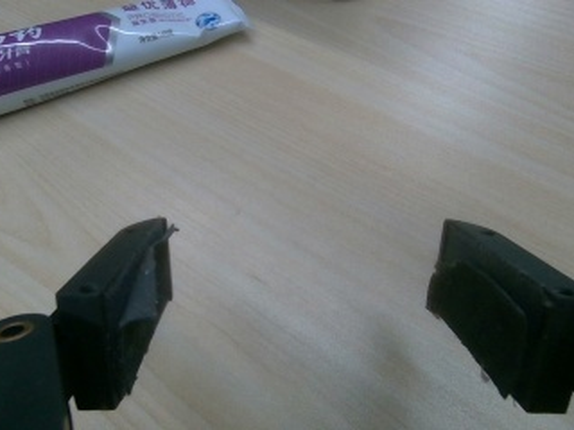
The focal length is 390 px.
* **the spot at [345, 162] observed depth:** 0.16m.
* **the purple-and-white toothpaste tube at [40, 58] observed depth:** 0.16m.
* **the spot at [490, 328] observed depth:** 0.08m.
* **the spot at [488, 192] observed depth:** 0.16m.
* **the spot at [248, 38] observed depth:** 0.20m.
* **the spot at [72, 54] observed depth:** 0.17m.
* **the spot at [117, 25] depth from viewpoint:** 0.17m.
